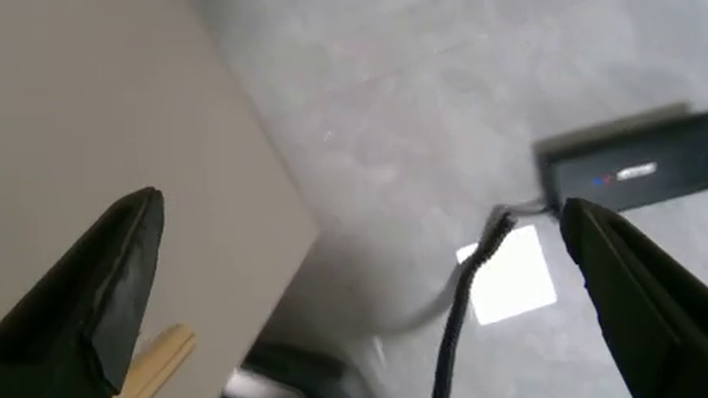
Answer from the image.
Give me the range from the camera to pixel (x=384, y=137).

73.3 cm.

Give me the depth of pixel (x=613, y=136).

71.2 cm.

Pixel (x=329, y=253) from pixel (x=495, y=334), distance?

26.4 cm.

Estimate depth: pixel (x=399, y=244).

75.0 cm.

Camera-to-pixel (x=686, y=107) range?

69.9 cm.

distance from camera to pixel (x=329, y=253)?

76.2 cm.

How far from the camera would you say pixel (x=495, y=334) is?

75.7 cm.

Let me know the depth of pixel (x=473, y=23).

71.7 cm.

